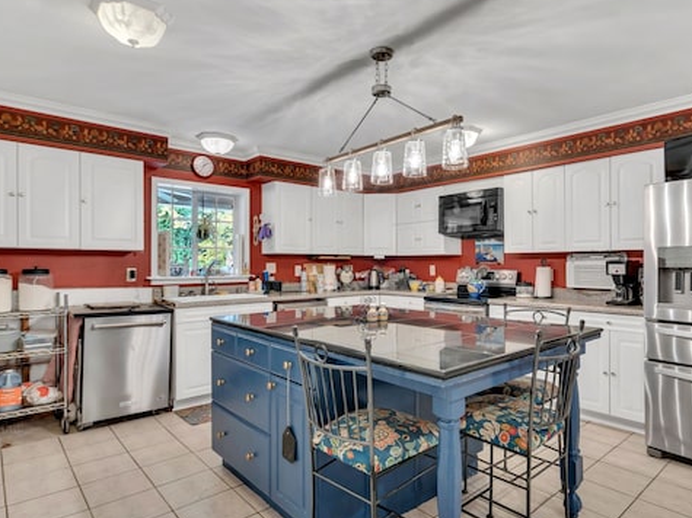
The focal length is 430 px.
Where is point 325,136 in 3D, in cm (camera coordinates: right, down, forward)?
(-19, -123, 439)

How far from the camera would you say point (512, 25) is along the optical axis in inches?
91.1

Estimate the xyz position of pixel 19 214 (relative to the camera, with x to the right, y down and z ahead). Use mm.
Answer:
(-2537, -345, 3599)

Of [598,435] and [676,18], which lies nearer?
[676,18]

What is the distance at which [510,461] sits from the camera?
2736 mm

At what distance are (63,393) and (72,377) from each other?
222 mm

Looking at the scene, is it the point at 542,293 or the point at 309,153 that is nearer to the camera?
the point at 542,293

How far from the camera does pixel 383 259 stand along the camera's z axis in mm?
6172

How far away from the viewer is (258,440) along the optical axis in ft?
7.70

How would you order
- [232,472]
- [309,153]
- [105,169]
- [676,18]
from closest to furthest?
[676,18], [232,472], [105,169], [309,153]

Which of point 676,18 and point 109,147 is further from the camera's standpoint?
point 109,147

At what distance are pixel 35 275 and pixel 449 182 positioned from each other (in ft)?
13.6

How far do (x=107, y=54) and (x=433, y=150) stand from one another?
311cm

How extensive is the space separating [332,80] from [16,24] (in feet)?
5.84

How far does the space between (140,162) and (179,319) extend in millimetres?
1500

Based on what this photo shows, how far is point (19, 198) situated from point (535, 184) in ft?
14.6

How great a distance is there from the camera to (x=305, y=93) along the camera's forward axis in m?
3.33

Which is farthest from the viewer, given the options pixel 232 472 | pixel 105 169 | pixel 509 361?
pixel 105 169

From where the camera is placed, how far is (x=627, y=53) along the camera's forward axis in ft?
8.38

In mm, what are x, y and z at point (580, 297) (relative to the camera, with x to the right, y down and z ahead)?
(2220, 365, 3948)

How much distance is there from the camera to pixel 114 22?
7.31ft

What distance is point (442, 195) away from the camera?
5.14m

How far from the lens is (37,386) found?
3.56m
